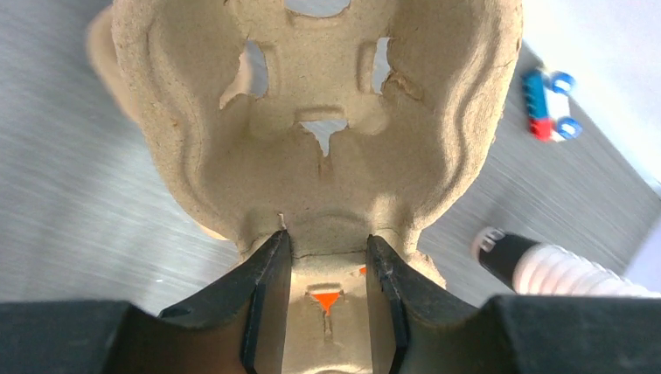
How far does the camera sit from the point at (44,19)? Answer: 320 mm
distance from camera to the point at (222,177)? Answer: 132 mm
In this image, is the point at (570,28) over 990 mm away from the camera? Answer: No
Which is the far one, the point at (560,228) or the point at (60,93)? Answer: The point at (560,228)
What distance separates the point at (140,147) from the camera? Answer: 373 mm
Measure the point at (140,147) to the point at (222,177), straight line. Answer: 286 mm
how far the point at (560,228) from the point at (44,19) Answer: 766 mm
I'd like the distance from the camera to the point at (116,115). Answer: 359 mm
